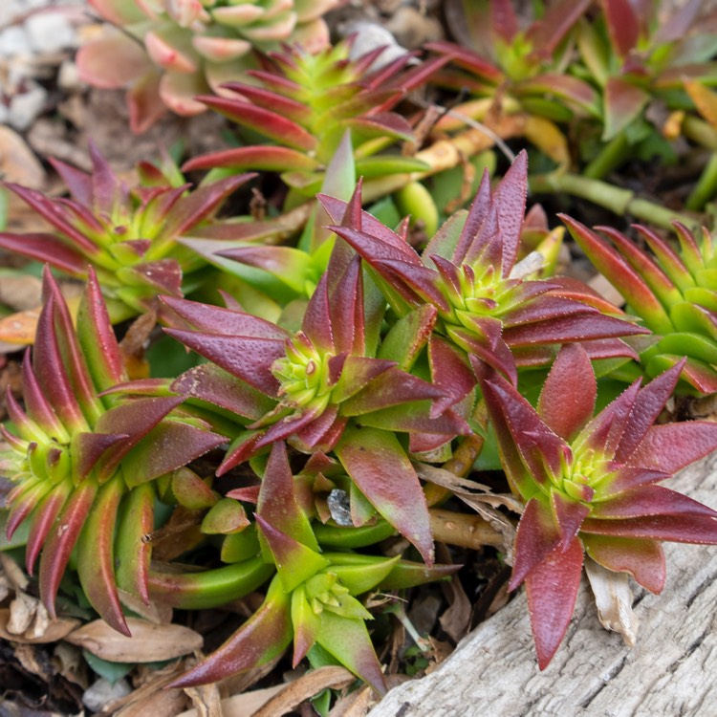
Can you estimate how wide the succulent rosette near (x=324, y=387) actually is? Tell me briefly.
About 80 millimeters.
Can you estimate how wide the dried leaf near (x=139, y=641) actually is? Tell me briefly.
About 12 millimeters.
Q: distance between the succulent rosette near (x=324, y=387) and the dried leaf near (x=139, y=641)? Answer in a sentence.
My estimate is 98 millimeters.
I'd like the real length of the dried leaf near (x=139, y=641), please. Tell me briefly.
Looks like 38 millimeters.
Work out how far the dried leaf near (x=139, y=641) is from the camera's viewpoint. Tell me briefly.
Roughly 337 millimeters.
